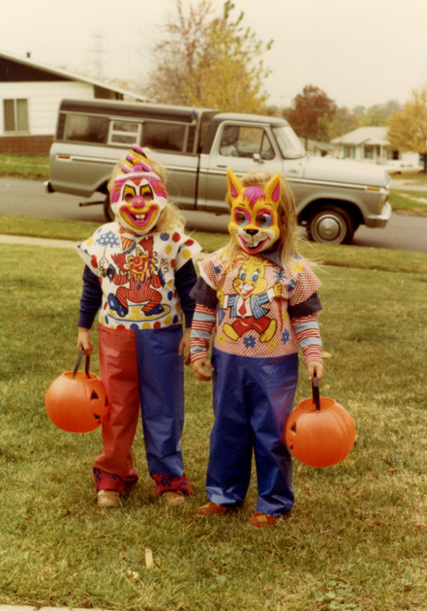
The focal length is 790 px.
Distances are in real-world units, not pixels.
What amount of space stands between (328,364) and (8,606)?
11.6 ft

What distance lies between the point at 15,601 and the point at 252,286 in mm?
1403

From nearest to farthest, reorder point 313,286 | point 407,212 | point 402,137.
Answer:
point 313,286
point 407,212
point 402,137

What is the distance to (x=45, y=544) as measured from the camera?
9.76ft

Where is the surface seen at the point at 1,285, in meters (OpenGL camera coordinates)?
(-2.08, 0.20, -7.77)

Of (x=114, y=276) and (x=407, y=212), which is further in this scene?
(x=407, y=212)

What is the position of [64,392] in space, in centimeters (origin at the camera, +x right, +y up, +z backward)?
(-61, -36, -325)

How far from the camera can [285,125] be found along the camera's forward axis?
12.6 metres

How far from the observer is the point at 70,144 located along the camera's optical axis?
13.2 metres

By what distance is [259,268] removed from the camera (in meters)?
3.11

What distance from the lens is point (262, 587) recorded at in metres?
2.72

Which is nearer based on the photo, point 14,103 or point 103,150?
point 103,150

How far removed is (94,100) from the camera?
525 inches

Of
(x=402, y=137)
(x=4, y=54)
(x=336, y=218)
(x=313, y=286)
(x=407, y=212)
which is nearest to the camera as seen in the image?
(x=313, y=286)

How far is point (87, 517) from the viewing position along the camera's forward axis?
3.25 metres

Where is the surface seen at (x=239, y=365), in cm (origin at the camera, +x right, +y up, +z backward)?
(10, -24, -311)

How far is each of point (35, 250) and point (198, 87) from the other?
2159cm

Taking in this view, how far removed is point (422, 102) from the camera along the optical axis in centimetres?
6446

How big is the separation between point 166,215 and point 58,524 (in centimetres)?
133

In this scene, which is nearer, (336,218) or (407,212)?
(336,218)

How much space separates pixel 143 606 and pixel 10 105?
2936cm

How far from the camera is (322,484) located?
368 centimetres

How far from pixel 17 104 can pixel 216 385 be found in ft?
93.7
